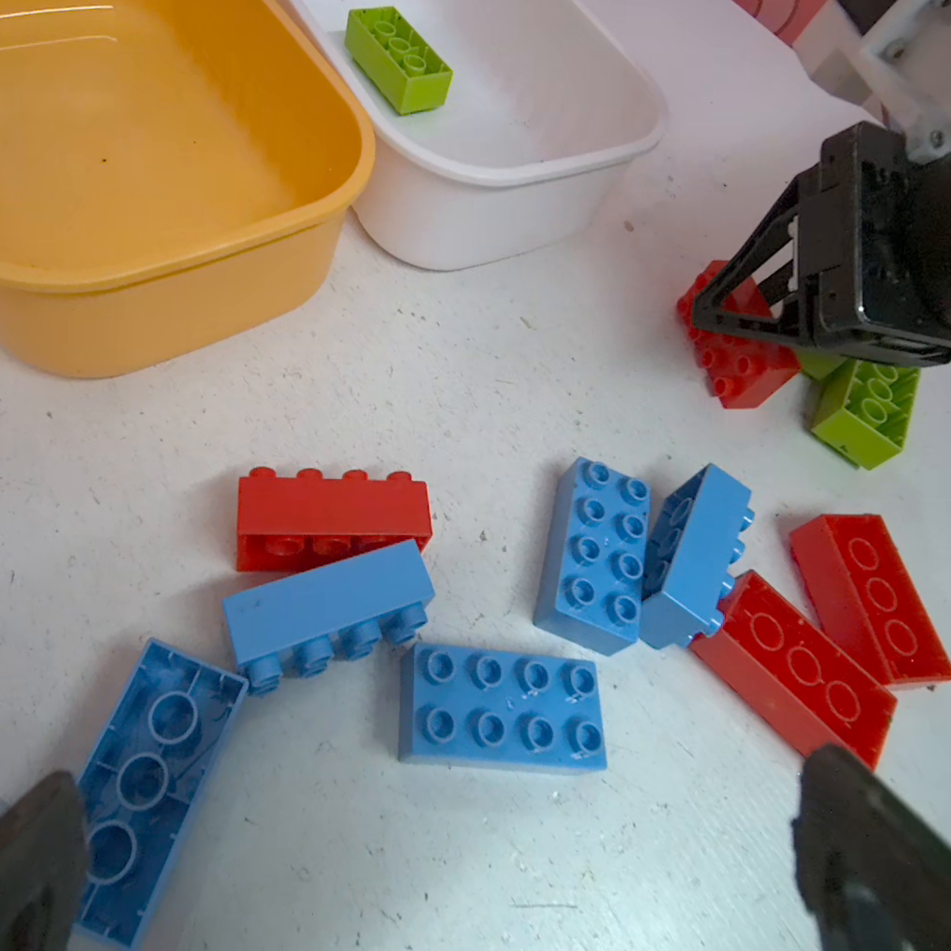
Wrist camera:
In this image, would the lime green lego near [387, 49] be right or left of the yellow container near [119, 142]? Right
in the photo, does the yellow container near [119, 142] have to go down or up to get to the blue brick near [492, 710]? Down
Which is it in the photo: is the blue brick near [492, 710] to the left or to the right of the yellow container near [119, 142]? Right
